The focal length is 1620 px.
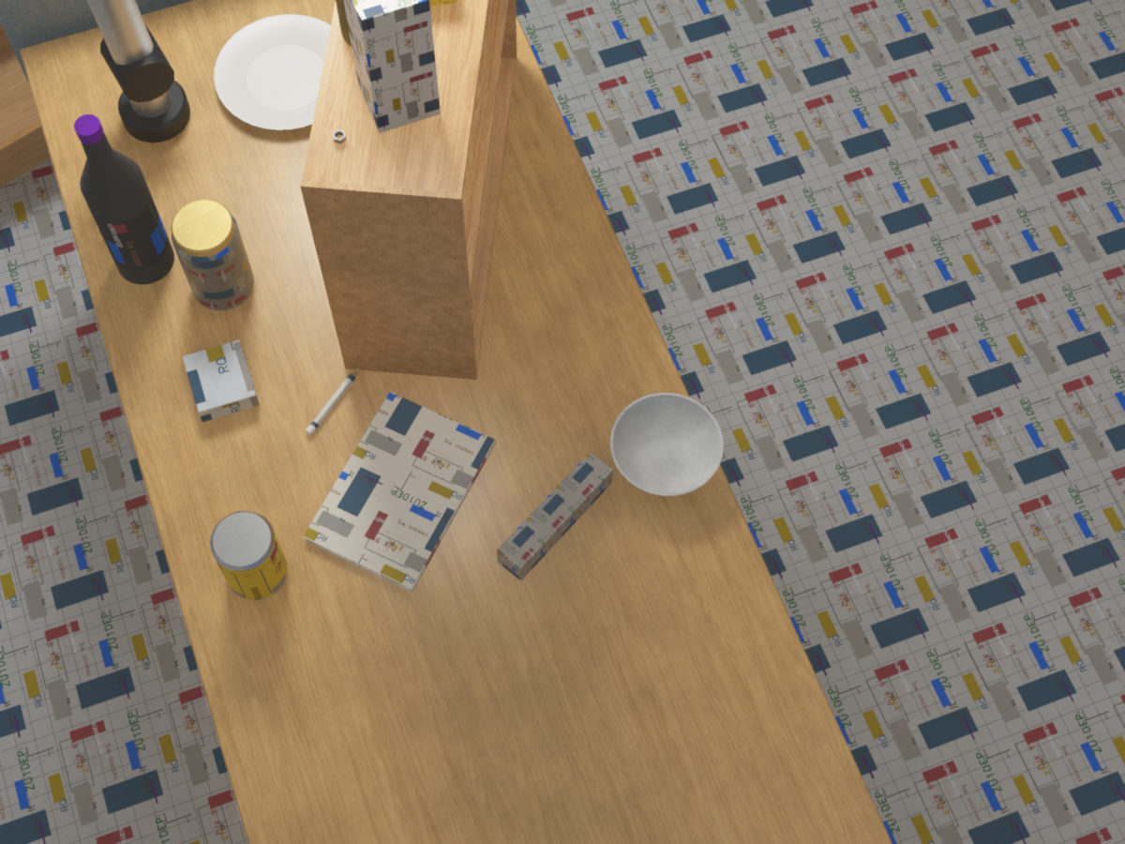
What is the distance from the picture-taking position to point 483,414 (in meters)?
2.043

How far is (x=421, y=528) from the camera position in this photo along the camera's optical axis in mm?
1964

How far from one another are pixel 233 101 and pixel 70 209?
26.6 cm

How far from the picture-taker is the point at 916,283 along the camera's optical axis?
293.2cm

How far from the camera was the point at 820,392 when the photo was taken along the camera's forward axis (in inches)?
111.68

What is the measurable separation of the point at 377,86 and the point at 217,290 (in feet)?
1.652

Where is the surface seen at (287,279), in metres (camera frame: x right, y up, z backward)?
(-0.361, 0.187, -2.123)

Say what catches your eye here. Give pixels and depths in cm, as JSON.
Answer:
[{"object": "plate", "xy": [273, 70], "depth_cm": 226.2}, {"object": "box", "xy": [555, 516], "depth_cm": 193.9}]

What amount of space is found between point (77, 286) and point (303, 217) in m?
0.916

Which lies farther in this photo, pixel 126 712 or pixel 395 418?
pixel 126 712

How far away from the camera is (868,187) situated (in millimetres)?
3020

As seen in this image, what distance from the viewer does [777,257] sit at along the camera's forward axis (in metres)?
2.953

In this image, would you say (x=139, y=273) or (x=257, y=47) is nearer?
(x=139, y=273)

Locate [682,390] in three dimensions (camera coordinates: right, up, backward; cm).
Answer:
(15.3, 4.0, -206.0)

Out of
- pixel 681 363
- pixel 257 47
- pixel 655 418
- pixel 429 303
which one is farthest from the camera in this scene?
pixel 681 363

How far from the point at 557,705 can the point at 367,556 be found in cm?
29.2

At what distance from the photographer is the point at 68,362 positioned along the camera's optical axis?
2.848 m

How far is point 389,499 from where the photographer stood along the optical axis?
198.0 cm
